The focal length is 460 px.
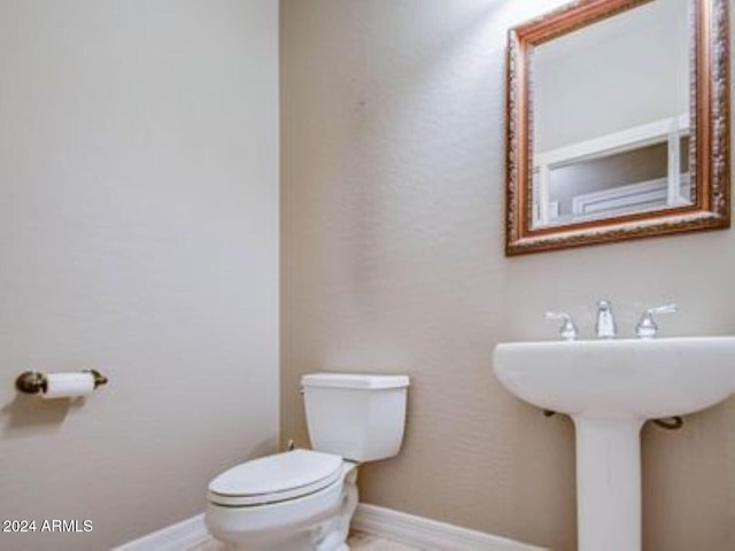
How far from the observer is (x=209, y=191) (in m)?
1.89

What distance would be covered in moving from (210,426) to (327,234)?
92 centimetres

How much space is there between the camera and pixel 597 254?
136cm

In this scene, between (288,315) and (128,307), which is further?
(288,315)

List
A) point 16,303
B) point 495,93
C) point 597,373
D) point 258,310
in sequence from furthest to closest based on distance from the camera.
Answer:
1. point 258,310
2. point 495,93
3. point 16,303
4. point 597,373

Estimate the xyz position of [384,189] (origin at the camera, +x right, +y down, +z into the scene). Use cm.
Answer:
(7, -35, 187)

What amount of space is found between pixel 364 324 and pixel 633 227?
1.01m

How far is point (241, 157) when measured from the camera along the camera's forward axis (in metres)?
2.04

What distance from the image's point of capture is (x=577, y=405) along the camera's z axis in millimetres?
1146

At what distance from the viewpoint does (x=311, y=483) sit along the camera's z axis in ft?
4.30

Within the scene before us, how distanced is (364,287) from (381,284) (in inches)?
3.4

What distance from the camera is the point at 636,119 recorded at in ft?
4.36

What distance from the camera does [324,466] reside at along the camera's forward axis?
1.43 metres

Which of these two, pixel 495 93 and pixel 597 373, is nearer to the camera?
pixel 597 373

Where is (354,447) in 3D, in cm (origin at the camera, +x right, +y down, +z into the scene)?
(-5, 60, 162)

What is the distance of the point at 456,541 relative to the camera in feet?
5.16

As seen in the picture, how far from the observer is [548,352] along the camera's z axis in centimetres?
116

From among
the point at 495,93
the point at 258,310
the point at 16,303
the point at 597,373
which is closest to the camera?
the point at 597,373

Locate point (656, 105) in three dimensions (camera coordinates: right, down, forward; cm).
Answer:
(81, -48, 129)

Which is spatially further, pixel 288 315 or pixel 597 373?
pixel 288 315

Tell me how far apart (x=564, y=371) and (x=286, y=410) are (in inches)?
53.1

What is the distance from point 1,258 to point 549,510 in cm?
176

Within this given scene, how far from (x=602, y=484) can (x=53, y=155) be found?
5.97ft
